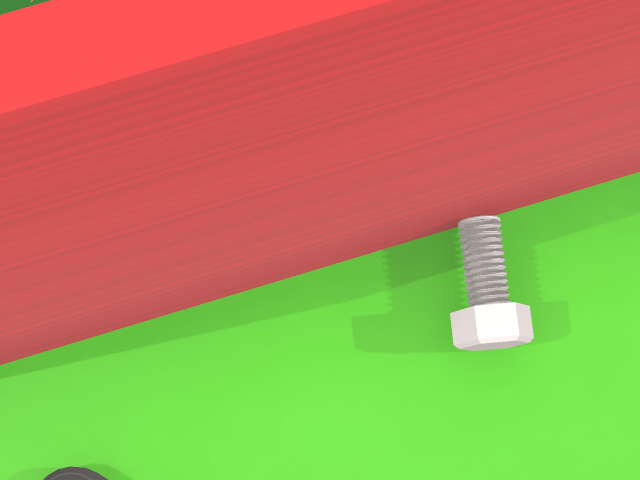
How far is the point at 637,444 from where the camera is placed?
1.001ft

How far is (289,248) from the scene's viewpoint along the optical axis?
0.918 feet

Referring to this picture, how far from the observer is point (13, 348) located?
11.64 inches

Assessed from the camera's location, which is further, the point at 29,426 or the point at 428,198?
the point at 29,426

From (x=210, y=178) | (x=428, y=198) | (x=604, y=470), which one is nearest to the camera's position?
(x=210, y=178)

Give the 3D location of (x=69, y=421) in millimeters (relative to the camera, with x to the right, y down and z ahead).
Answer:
(-68, 50, 308)

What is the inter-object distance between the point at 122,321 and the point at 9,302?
0.060m

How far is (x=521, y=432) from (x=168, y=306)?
0.333 feet

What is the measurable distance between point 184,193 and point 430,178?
2.68 inches

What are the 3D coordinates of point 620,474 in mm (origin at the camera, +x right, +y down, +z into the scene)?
(81, 63, 304)

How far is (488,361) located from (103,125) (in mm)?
174

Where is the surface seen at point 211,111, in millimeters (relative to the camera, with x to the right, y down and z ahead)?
(-16, -19, 171)

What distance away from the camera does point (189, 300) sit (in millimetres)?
305

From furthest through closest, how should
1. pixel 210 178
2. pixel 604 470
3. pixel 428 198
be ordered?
pixel 604 470 > pixel 428 198 > pixel 210 178

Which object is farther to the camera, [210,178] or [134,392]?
[134,392]

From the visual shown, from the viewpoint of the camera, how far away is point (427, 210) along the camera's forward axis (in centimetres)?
28.6

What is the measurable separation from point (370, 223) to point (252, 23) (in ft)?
0.438

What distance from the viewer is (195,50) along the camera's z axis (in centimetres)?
15.0

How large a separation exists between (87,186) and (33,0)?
10.1 cm

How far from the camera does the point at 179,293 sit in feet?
0.958

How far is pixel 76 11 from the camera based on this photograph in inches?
5.96

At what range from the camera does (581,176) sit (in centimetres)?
30.3
